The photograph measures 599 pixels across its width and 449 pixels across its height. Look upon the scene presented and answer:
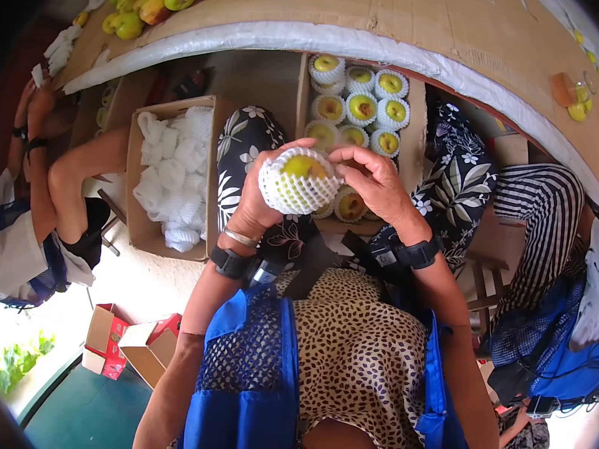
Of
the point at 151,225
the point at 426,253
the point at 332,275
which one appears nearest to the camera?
the point at 426,253

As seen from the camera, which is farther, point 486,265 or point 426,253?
point 486,265

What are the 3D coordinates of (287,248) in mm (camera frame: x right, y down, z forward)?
(-21, 41, 385)

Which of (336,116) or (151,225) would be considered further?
(151,225)

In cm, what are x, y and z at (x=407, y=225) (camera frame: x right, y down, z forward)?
(13.0, 0.0, 25.6)

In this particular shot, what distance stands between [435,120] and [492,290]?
652 millimetres

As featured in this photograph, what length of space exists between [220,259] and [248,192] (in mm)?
93

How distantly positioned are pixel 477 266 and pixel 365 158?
2.240 feet

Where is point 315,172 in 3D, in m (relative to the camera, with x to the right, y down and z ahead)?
(0.018, -0.059, 0.256)

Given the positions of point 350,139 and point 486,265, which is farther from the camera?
point 486,265

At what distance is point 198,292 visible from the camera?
28.4 cm

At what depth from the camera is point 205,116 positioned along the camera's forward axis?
48.6 cm

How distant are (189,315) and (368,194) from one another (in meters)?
0.287

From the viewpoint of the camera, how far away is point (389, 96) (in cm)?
45.4

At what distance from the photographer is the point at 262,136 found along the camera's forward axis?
37.5cm

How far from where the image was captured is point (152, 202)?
1.729 feet

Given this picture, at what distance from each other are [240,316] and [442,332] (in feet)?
0.811

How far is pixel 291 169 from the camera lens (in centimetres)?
25.3

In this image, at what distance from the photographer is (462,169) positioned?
0.321 meters

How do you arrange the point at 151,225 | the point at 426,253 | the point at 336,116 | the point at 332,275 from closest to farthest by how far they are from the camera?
the point at 426,253 < the point at 332,275 < the point at 336,116 < the point at 151,225

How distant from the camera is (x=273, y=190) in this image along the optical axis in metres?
0.251

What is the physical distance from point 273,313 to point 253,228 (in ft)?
0.384

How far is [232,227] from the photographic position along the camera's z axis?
0.284 meters
